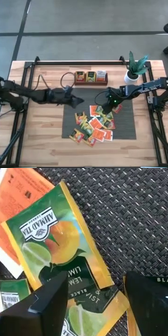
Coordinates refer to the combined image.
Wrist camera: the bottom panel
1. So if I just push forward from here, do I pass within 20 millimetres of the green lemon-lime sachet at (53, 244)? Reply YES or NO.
NO
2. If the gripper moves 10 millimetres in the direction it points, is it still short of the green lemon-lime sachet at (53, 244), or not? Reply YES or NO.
YES
